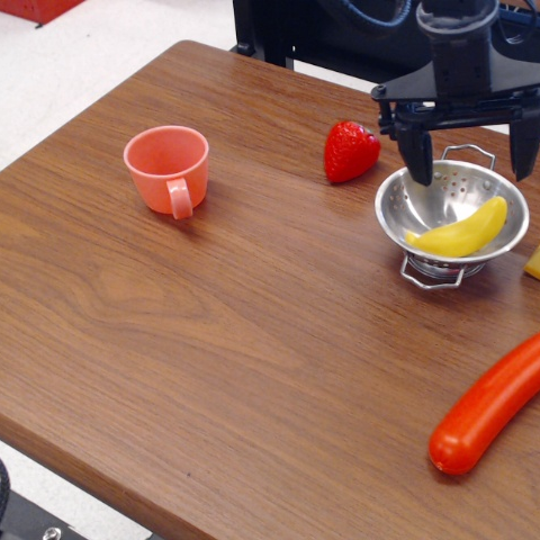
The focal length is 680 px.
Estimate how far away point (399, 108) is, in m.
0.392
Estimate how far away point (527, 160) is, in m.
0.399
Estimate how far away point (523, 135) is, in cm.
38.4
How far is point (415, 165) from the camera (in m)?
0.414
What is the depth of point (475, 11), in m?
0.333
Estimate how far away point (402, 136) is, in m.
0.397
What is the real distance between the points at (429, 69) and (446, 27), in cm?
5.7
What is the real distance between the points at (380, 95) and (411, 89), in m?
0.017
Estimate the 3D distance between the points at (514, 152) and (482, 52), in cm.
6.9
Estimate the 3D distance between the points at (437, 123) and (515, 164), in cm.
5.3
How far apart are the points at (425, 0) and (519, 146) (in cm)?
10.3
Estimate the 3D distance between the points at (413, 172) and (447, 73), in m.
0.072
